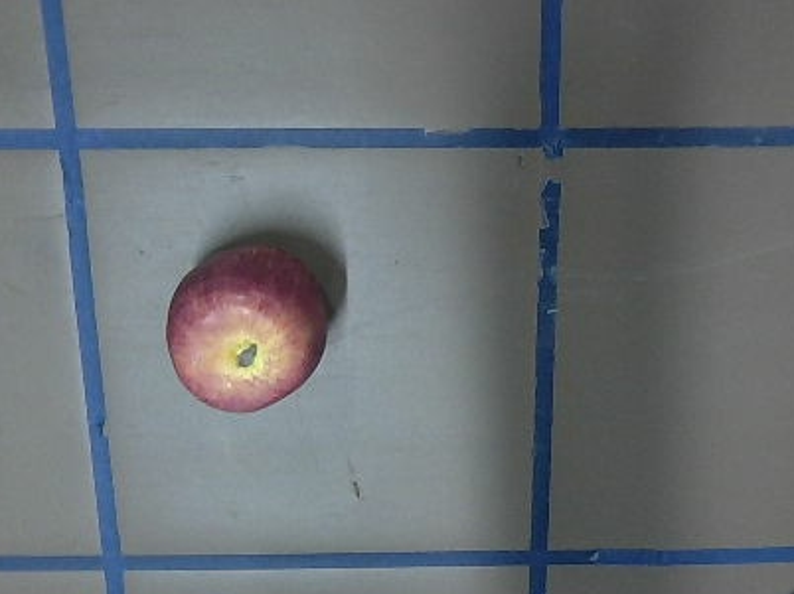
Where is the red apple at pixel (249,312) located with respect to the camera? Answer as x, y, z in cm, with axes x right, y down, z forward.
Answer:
-8.2, 1.2, 41.2
